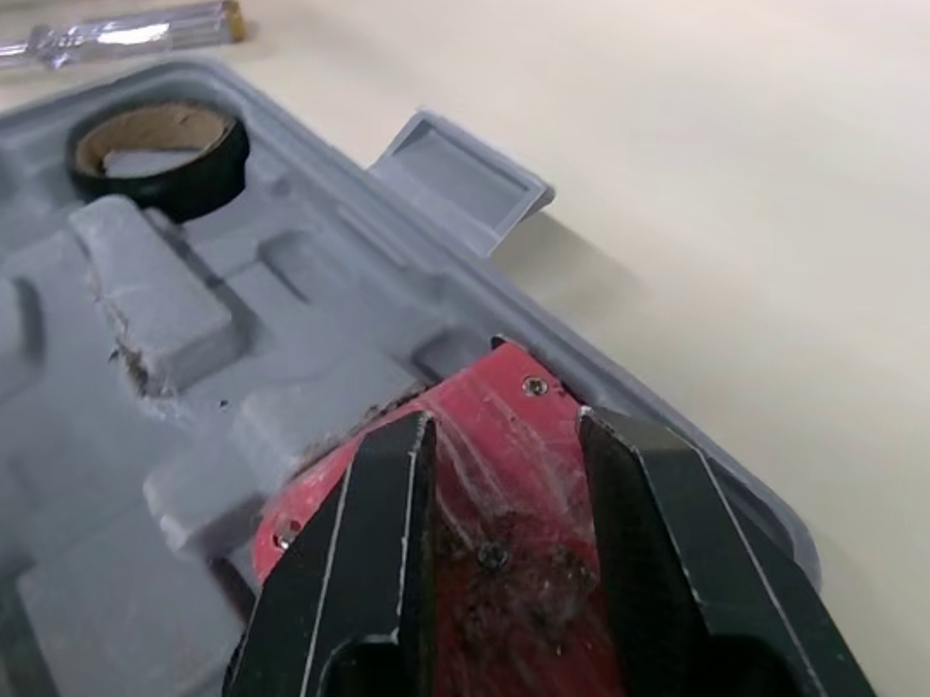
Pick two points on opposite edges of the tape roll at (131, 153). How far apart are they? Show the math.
Physical span ≈ 4.4 cm
Endpoints: (67, 144), (243, 169)
Span in the image = √((243 − 67)² + (169 − 144)²) = 178 px
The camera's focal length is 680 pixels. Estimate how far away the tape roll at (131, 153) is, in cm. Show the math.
Depth = focal length × physical span / span in the image = 680 × 4.4 / 178 = 16.8 cm
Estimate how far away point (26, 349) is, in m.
0.137
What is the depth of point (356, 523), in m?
0.071
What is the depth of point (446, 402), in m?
0.109
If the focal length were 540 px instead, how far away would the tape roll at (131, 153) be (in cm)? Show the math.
Depth = focal length × physical span / span in the image = 540 × 4.4 / 178 = 13.3 cm
